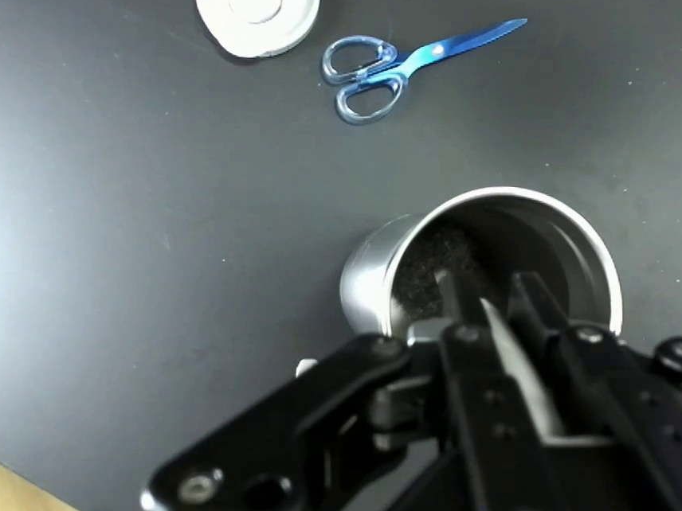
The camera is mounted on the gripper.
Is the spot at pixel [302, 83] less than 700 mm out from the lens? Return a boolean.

True

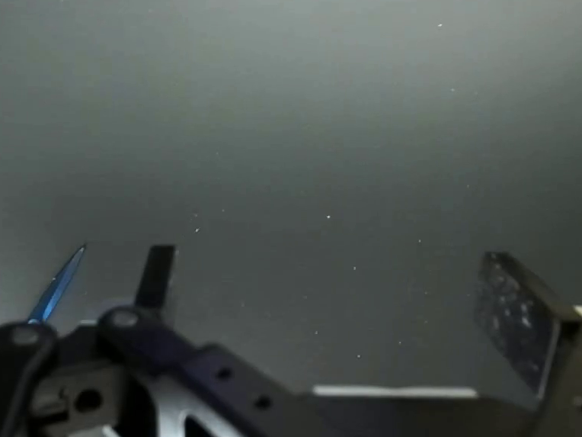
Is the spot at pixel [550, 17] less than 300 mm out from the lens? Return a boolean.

False

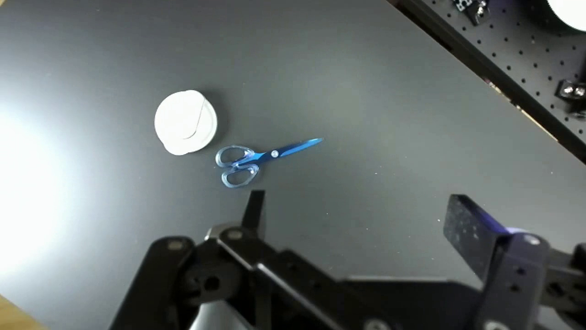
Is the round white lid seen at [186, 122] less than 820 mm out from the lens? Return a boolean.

True

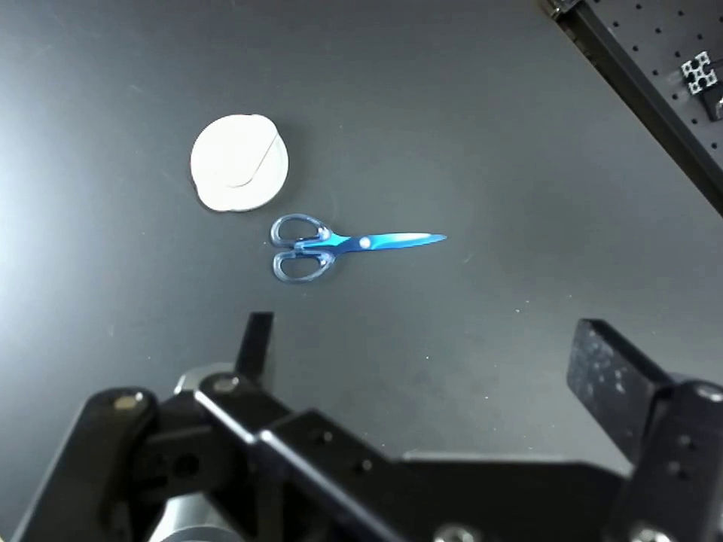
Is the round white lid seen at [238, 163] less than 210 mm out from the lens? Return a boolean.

False

